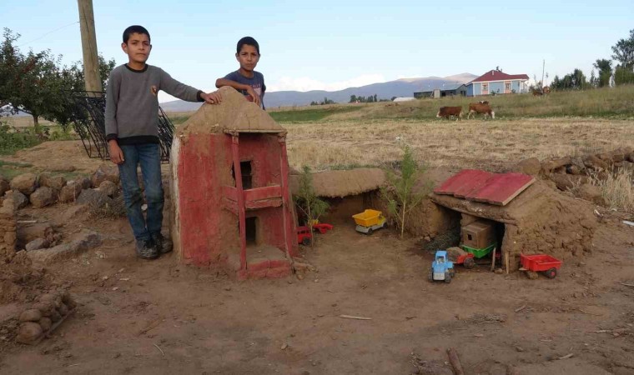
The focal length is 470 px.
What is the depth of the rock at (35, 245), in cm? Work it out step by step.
Endpoints: (24, 247), (49, 241)
True size: about 30.2 cm
Apparent size = sqrt((49 - 24)^2 + (247 - 241)^2) = 26 px
Depth = focal length * true size / apparent size = 470 * 30.2 / 26 = 545.9 cm
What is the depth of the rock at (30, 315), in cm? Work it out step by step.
Endpoints: (19, 316), (42, 315)
True size: about 18.4 cm
Apparent size = sqrt((42 - 19)^2 + (316 - 315)^2) = 23 px
Depth = focal length * true size / apparent size = 470 * 18.4 / 23 = 376.0 cm
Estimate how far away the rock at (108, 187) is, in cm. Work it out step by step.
Endpoints: (100, 182), (117, 193)
True size: about 30.8 cm
Apparent size = sqrt((117 - 100)^2 + (193 - 182)^2) = 20 px
Depth = focal length * true size / apparent size = 470 * 30.8 / 20 = 723.8 cm
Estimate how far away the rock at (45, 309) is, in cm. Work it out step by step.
Endpoints: (33, 306), (54, 306)
True size: about 18.5 cm
Apparent size = 54 - 33 = 21 px
Depth = focal length * true size / apparent size = 470 * 18.5 / 21 = 414.0 cm
